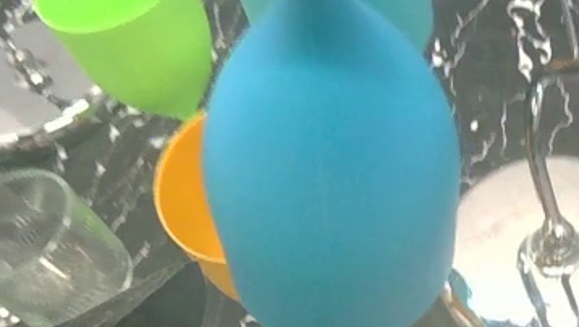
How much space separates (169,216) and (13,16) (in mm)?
476

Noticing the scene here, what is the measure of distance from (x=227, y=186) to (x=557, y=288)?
0.266 meters

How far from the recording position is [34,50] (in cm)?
62.5

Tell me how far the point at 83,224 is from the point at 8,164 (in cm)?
22.3

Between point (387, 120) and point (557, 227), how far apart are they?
9.78 inches

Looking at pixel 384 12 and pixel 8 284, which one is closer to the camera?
pixel 384 12

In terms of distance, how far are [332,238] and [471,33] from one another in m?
0.405

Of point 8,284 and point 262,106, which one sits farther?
point 8,284

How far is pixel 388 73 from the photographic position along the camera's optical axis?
0.167 meters

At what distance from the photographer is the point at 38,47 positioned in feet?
2.055

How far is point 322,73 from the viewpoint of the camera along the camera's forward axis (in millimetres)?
162

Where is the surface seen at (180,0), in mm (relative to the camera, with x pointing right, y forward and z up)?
(-56, 394, 87)

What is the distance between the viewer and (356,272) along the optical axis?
0.608 ft

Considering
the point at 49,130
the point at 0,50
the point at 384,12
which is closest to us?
the point at 384,12

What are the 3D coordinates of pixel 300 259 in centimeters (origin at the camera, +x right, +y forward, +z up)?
(0.3, 18.2, -2.5)

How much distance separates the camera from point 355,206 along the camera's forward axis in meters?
0.171

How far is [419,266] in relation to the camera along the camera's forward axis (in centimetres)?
19.6

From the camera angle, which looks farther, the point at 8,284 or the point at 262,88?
the point at 8,284

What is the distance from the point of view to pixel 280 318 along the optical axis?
20.8 centimetres

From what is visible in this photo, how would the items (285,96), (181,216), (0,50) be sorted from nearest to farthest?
(285,96) < (181,216) < (0,50)

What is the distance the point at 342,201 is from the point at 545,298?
25.5 centimetres

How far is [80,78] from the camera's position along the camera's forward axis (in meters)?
0.595

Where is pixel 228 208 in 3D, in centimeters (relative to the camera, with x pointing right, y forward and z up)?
(-1.5, 18.6, -1.2)
